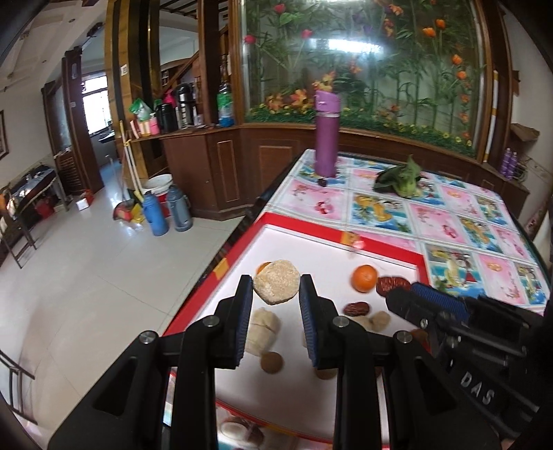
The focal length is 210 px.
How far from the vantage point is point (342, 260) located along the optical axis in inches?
11.37

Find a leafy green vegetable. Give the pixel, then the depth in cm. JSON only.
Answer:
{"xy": [401, 180], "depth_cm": 42.5}

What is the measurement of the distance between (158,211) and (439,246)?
1.659 meters

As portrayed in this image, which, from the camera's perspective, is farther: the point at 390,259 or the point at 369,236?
the point at 369,236

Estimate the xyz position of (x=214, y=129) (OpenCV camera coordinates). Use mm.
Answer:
(-396, -654, 1272)

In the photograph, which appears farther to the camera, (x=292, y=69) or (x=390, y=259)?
(x=292, y=69)

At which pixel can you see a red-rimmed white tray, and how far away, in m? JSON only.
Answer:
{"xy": [238, 254], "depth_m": 0.278}

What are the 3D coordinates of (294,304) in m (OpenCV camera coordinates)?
(0.024, 0.086, 0.230)

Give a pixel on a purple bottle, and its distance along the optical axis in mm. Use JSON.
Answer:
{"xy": [326, 138], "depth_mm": 479}

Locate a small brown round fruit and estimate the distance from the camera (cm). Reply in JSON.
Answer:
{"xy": [272, 362], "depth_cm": 16.3}

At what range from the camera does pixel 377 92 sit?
3.373ft

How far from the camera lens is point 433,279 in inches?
9.93

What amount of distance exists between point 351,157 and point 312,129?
667 mm

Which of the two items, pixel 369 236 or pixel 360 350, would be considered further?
pixel 369 236

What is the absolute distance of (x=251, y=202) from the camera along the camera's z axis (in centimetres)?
170.3

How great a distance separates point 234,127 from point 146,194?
2.700 ft

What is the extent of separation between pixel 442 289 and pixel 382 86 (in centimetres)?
131.3

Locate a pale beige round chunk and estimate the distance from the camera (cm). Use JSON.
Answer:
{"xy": [277, 287], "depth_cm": 11.3}

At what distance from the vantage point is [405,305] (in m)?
0.110

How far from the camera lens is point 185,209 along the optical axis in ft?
5.014

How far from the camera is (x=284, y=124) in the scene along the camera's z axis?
4.026 ft

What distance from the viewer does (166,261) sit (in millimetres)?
1326
